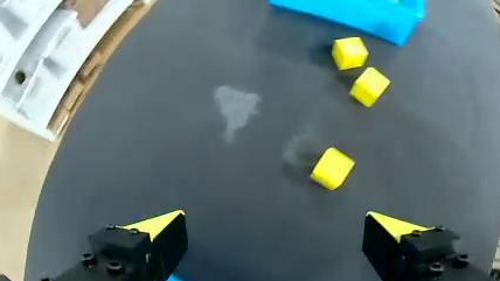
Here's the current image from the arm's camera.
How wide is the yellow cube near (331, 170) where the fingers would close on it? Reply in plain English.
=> It's about 0.031 metres across.
